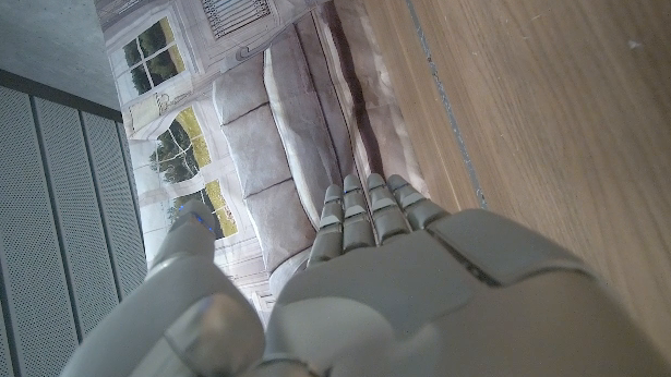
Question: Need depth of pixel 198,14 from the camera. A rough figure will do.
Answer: about 757 millimetres

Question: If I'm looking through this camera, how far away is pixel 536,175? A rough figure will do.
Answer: about 222 millimetres

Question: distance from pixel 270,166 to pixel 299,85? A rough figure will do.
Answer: about 202 millimetres

